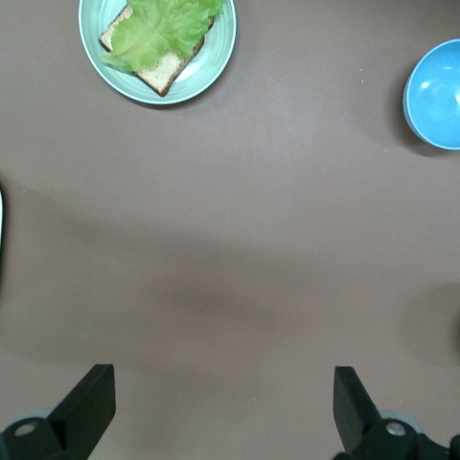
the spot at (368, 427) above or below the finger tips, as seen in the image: Below.
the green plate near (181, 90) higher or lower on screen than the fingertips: Higher.
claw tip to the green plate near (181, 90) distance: 428 millimeters.
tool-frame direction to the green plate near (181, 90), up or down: Up.
